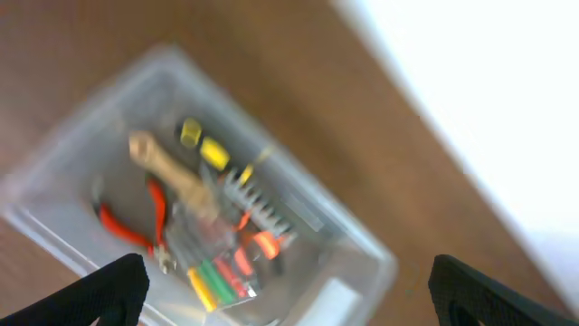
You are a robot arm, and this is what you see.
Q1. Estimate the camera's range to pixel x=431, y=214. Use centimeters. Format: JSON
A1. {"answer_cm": 44}

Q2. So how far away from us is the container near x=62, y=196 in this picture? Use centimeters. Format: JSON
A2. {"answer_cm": 31}

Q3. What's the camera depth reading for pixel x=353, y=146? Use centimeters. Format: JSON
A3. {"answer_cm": 41}

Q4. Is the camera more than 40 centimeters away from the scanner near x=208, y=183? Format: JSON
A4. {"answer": null}

